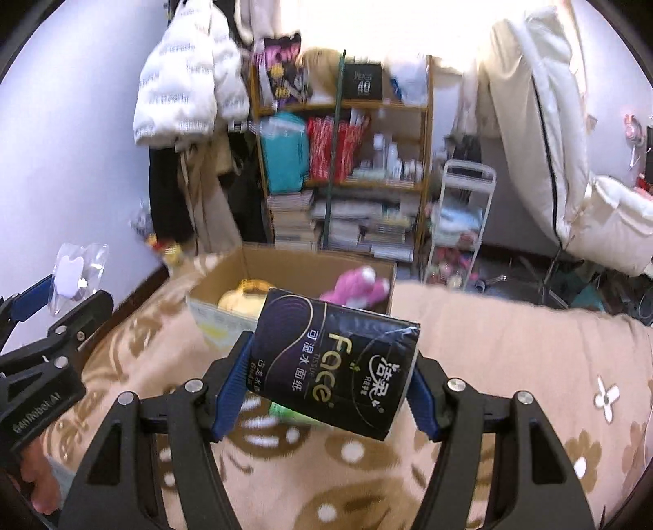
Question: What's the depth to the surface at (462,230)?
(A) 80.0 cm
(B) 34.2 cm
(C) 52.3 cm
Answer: A

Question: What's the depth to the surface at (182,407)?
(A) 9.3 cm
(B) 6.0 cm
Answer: B

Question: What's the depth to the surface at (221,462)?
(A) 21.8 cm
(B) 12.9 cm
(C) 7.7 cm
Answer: A

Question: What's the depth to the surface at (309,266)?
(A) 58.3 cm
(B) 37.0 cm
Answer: B

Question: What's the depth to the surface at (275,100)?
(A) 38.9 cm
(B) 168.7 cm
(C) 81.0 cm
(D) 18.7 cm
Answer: C

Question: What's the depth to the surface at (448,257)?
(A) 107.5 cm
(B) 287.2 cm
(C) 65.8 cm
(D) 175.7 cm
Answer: A

